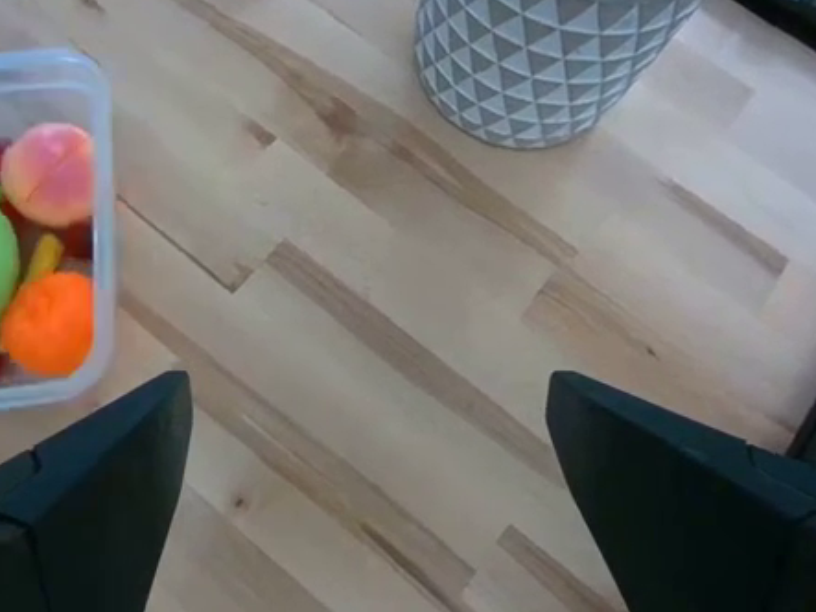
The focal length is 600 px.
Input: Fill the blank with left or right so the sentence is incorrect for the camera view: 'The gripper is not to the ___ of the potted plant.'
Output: Left.
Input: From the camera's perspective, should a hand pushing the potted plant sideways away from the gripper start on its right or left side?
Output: Left.
